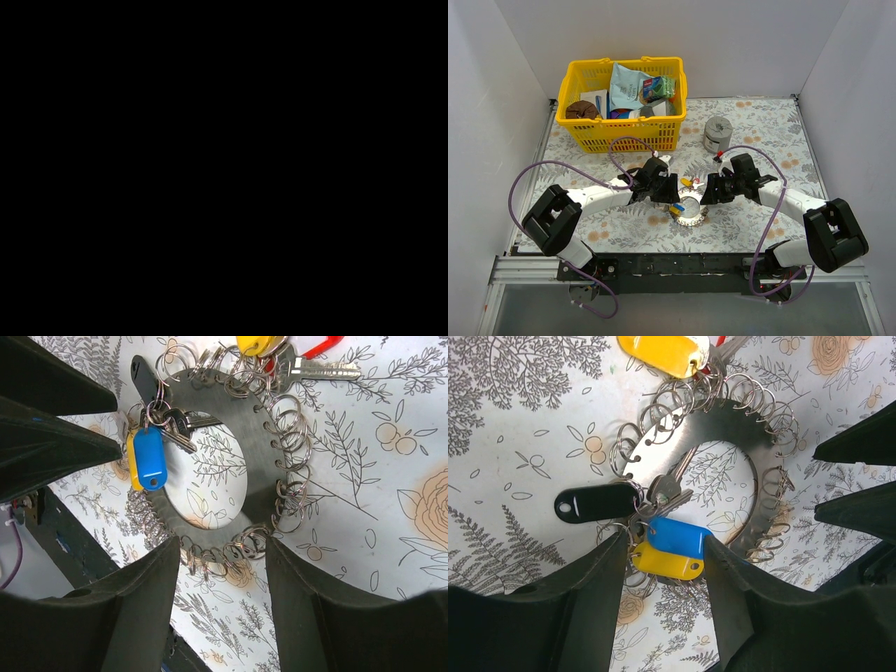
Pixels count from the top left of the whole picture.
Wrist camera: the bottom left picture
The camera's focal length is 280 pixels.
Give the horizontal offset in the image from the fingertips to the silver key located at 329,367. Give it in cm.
right: 5.3 centimeters

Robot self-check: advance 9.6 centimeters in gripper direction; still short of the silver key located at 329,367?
nope

